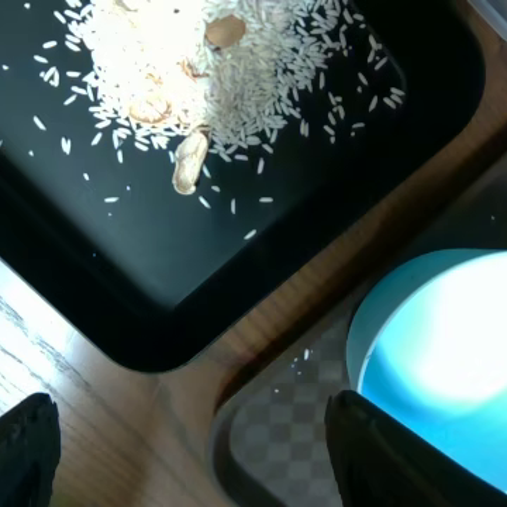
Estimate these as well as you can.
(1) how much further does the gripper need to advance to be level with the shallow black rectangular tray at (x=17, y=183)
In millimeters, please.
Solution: 131 mm
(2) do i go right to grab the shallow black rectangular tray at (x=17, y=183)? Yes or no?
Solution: no
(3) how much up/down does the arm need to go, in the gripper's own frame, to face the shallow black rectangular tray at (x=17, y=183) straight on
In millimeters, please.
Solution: up: 9 mm
